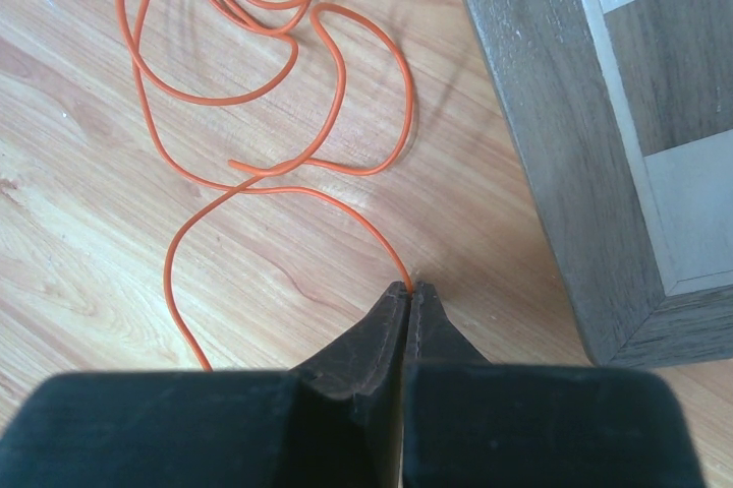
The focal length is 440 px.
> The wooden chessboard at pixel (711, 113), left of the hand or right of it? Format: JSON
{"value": "right"}
